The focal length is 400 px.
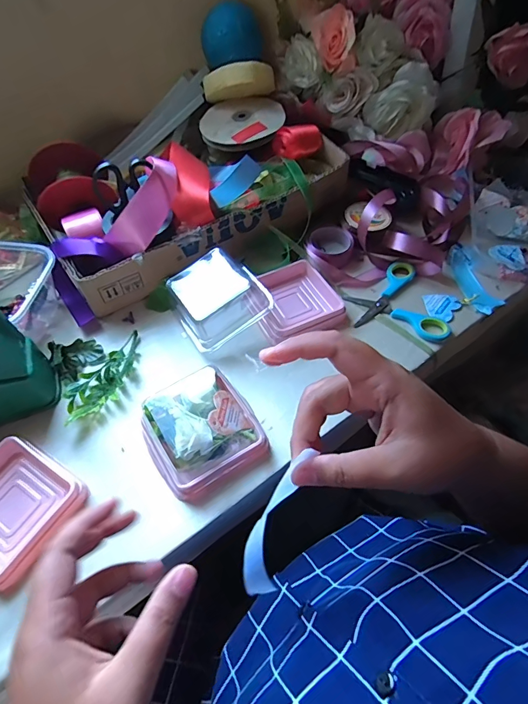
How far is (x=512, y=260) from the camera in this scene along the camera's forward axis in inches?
19.37

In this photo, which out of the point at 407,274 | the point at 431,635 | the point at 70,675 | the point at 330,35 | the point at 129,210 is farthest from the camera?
the point at 330,35

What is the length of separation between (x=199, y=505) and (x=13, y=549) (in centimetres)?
14.8

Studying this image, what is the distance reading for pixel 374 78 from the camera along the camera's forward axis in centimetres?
56.8

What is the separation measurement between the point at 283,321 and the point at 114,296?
0.616ft

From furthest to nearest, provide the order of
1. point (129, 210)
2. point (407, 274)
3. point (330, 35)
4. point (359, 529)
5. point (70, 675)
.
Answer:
point (330, 35) > point (407, 274) > point (129, 210) > point (359, 529) > point (70, 675)

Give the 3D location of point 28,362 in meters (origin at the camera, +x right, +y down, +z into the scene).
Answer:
(-0.213, 0.010, 0.362)

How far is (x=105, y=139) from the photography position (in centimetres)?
57.6

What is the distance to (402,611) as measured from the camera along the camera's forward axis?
225 mm

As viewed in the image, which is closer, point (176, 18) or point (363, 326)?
point (363, 326)

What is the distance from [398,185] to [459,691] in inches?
21.79

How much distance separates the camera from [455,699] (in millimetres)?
183

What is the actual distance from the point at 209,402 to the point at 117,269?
178 mm

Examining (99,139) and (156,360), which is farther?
(99,139)

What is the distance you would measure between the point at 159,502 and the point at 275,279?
0.901 ft

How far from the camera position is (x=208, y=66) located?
0.568 metres

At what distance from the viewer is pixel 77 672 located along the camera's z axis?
192 mm

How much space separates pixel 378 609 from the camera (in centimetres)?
23.2

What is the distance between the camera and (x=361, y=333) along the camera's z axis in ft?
1.454

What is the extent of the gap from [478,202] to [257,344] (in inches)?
14.63

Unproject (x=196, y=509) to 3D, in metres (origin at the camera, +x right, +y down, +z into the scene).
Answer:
(-0.058, 0.135, 0.342)

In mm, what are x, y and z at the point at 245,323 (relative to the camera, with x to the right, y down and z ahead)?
(-20, -30, 427)
